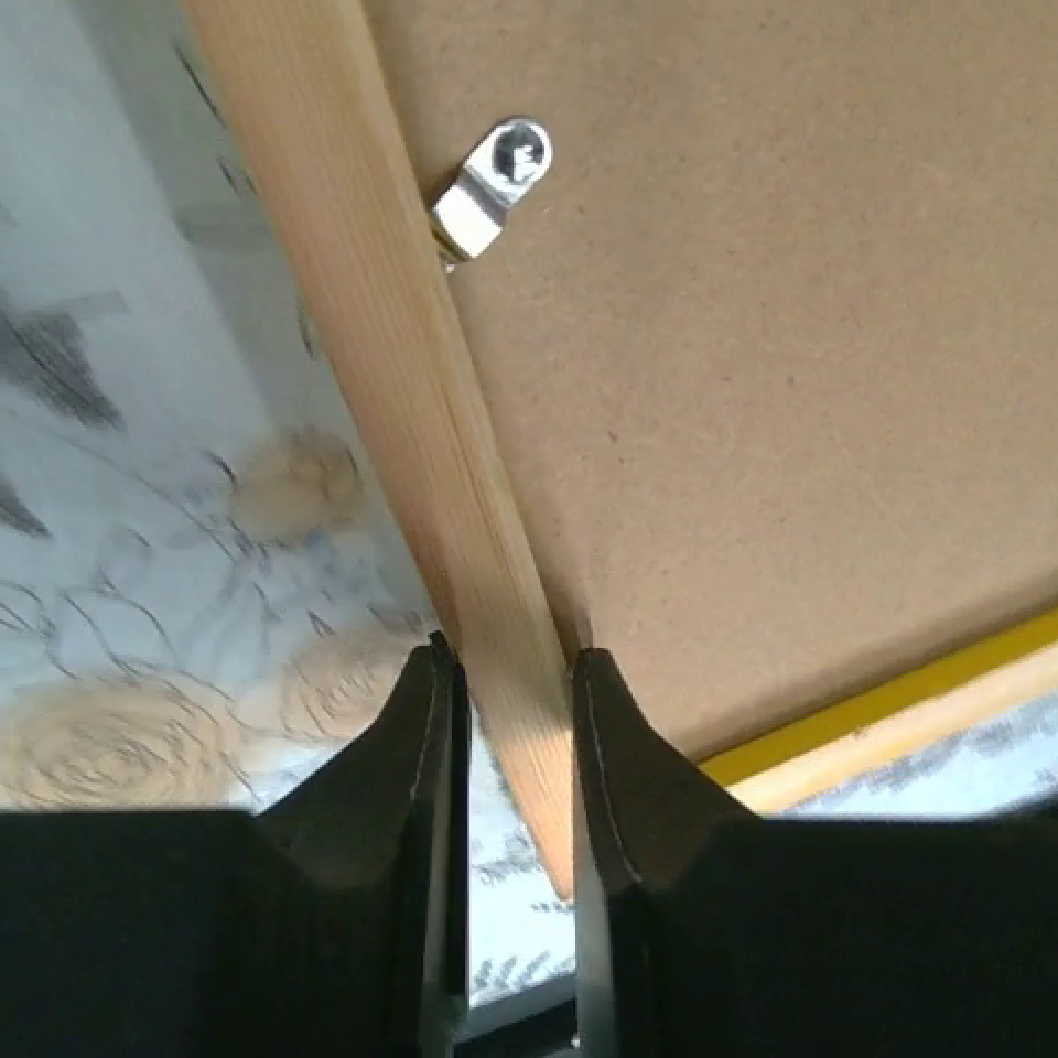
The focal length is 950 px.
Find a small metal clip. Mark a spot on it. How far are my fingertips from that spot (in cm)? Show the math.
Where the fingertips would meet: at (524, 659), depth ≈ 14.9 cm
Small metal clip: at (510, 159), depth ≈ 11.1 cm
Ahead = object depth - fingertip depth = 11.1 - 14.9 = -3.8 cm
Right of the fingertips ≈ -0.1 cm
Down from the fingertips ≈ -6.3 cm
Total distance = sqrt(ahead^2 + right^2 + down^2) = sqrt((-3.8)^2 + (-0.1)^2 + (-6.3)^2) = 7.4 cm
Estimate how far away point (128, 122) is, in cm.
10.0
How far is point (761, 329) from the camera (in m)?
0.135
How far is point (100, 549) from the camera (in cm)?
12.8
